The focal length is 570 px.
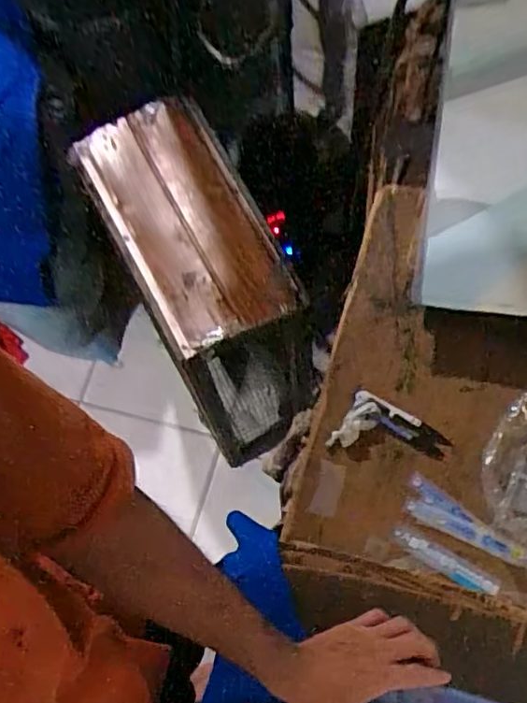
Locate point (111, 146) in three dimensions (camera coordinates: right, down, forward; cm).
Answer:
(-24.8, -30.4, 117.0)

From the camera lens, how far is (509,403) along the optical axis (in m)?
0.63

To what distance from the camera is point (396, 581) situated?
542 millimetres

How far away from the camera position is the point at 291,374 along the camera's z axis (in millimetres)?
1259

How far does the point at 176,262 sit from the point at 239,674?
73.7 centimetres

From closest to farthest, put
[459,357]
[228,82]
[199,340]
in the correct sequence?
[459,357] < [199,340] < [228,82]

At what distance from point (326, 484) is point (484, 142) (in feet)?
1.59

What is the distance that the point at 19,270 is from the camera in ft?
5.24

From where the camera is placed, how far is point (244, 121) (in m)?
2.04

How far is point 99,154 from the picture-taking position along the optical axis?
116.9 cm

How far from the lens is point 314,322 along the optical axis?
114.7 centimetres

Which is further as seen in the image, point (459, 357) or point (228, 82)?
point (228, 82)

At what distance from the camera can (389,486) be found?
623mm

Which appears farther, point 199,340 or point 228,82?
point 228,82

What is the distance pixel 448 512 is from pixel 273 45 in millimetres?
1449

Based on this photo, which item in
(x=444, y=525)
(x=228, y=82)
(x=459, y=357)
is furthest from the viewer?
(x=228, y=82)

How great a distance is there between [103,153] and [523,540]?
958mm

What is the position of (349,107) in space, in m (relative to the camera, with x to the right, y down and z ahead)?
(0.266, -0.614, 1.904)

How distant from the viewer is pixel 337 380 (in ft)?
2.21

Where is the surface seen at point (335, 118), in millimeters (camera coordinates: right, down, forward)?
(234, -606, 1970)

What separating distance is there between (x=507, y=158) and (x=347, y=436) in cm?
44.5

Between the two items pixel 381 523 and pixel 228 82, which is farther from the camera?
pixel 228 82

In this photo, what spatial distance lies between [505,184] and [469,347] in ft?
0.97
